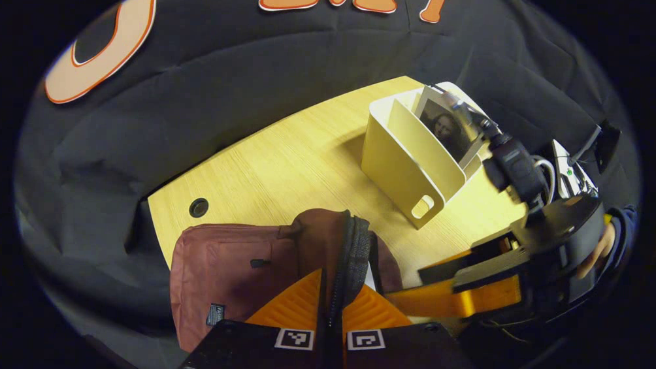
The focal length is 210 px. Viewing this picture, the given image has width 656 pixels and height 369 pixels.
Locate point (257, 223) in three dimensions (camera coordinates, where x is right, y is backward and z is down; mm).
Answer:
(-151, -422, 93)

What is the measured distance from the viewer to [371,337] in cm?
5.9

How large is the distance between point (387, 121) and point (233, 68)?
0.353m

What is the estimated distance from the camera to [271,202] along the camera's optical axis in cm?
45.3

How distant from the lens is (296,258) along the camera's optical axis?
33.4 cm

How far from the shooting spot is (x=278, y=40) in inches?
12.77

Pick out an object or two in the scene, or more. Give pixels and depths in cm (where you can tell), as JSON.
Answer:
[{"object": "maroon schoolbag", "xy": [221, 272], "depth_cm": 28.8}, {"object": "stand", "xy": [568, 170]}, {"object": "portrait cover", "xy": [446, 130], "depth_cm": 36.0}, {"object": "cream bookshelf", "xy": [410, 153]}]

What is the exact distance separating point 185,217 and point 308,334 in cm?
49.4

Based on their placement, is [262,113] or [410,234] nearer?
[410,234]

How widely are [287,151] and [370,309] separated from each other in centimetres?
49.6

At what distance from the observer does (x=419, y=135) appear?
0.384 metres

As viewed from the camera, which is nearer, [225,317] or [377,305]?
[377,305]

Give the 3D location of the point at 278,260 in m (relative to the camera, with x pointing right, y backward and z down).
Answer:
(-0.083, -0.328, 0.147)

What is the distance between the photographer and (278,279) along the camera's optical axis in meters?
0.310

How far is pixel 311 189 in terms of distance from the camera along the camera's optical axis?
0.474 meters

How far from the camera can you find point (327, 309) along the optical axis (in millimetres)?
90

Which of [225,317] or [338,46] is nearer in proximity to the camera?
[225,317]

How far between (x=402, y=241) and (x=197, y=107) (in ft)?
1.772
